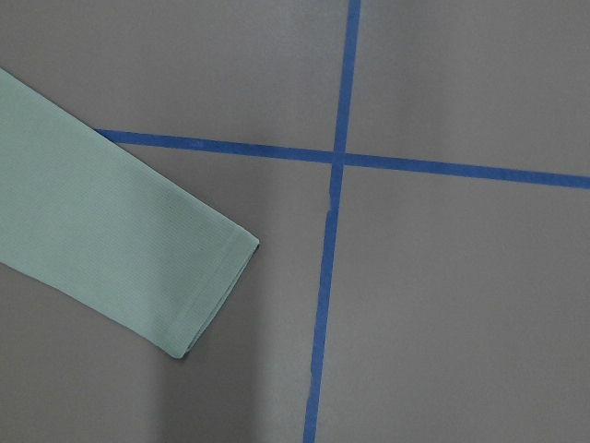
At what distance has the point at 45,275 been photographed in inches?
14.48

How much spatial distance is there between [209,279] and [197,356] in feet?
0.221

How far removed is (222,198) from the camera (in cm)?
36.3

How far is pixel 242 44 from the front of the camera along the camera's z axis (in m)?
0.360

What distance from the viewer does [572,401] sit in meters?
0.355

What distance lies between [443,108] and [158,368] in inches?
12.89

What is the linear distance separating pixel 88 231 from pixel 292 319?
0.191 meters

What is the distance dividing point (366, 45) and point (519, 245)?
0.688 feet

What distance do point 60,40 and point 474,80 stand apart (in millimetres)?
353

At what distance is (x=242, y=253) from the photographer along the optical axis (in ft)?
1.186

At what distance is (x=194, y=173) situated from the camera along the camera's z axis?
363mm

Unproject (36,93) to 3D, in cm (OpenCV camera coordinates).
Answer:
(-22.4, -10.9, 36.6)

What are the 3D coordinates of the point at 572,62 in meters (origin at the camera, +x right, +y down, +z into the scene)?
(0.228, -0.131, 0.351)

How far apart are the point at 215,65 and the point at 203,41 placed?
2.3cm

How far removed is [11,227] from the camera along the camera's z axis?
369mm

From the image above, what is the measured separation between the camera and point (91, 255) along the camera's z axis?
14.43 inches

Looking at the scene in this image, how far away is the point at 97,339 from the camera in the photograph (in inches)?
14.47

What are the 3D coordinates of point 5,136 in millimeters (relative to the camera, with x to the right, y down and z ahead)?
(-252, -73, 368)
